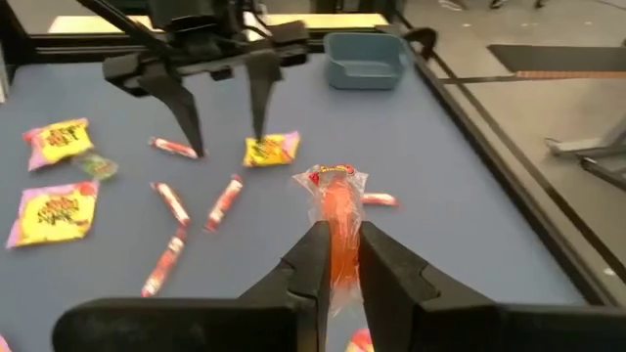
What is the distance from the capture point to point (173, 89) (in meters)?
0.274

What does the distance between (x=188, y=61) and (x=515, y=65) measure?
9.530 ft

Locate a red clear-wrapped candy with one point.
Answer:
(337,211)

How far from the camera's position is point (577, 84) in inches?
93.70

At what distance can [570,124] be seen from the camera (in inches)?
80.40

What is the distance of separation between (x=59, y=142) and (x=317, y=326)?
1.643 ft

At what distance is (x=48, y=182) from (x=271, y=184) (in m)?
0.280

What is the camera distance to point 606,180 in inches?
69.04

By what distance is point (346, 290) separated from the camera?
0.108 meters

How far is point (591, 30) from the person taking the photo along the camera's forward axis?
3.029 meters

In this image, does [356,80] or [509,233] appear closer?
[509,233]

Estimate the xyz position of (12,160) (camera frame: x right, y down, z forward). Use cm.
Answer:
(-39.7, -2.1, 41.3)

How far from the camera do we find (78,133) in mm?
434

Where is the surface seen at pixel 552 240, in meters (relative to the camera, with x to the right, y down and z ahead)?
(0.302, 0.080, 0.400)

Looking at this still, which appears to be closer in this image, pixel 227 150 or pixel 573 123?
pixel 227 150

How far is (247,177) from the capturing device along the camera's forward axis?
43.2 cm

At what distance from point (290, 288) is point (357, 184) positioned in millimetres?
68

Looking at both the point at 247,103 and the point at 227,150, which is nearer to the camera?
the point at 227,150
